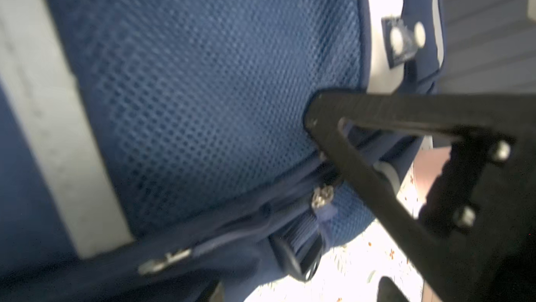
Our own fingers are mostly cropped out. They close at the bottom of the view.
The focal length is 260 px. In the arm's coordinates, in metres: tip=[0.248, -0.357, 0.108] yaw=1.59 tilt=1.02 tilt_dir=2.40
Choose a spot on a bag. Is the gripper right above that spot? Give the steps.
Bag: pixel (139, 46)
Spot straight below the gripper: (297, 294)
Offset right in the image: about -0.061 m
Offset up in the image: about 0.063 m
Image right, in the arm's axes = (cos(yaw), sin(yaw)) = (cos(1.59), sin(1.59)) = (-0.019, 1.000)
Image up, in the arm's axes = (-sin(yaw), cos(yaw)) = (-1.000, -0.019)
Move = offset right * image right + offset up * image up = -0.061 * (-0.019, 1.000) + 0.063 * (-1.000, -0.019) = (-0.062, -0.062) m
New position = tip + move = (0.248, -0.357) + (-0.062, -0.062) = (0.186, -0.419) m
Distance to move = sqrt((-0.062)^2 + (-0.062)^2) = 0.088 m
Lined up (within 0.02 m)? 0.088 >= 0.02, so no
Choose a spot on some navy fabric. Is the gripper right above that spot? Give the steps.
Navy fabric: pixel (205, 12)
Spot straight below the gripper: (297, 294)
Offset right in the image: about -0.048 m
Offset up in the image: about 0.077 m
Image right, in the arm's axes = (cos(yaw), sin(yaw)) = (cos(1.59), sin(1.59)) = (-0.019, 1.000)
Image up, in the arm's axes = (-sin(yaw), cos(yaw)) = (-1.000, -0.019)
Move = offset right * image right + offset up * image up = -0.048 * (-0.019, 1.000) + 0.077 * (-1.000, -0.019) = (-0.076, -0.049) m
New position = tip + move = (0.248, -0.357) + (-0.076, -0.049) = (0.172, -0.406) m
Distance to move = sqrt((-0.076)^2 + (-0.049)^2) = 0.090 m
Lined up (within 0.02 m)? 0.090 >= 0.02, so no
